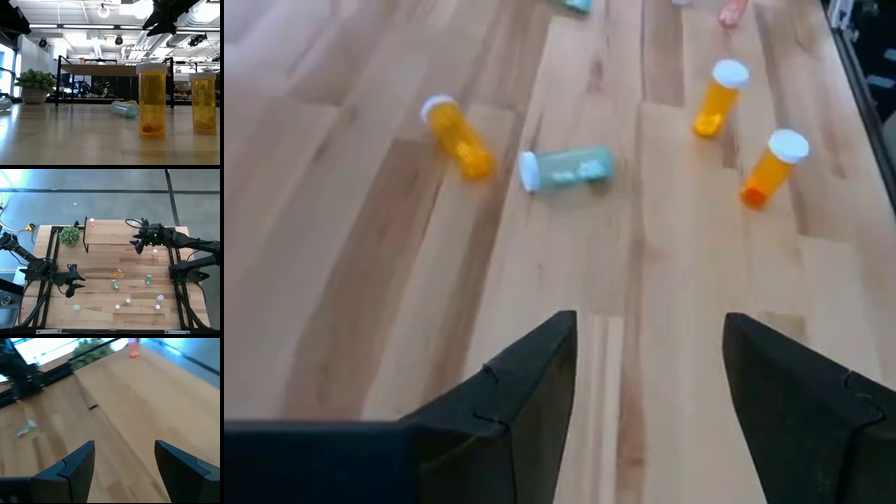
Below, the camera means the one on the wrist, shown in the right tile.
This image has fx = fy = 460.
how far left or right do the fingers have to go to be in line with the orange bottle at (458, 136)

left by 0.124 m

How far to go forward till I'm level with the orange bottle at (458, 136)?

0.233 m

Based on the hand-eye camera, up or down to aim at the orange bottle at (458, 136)?

up

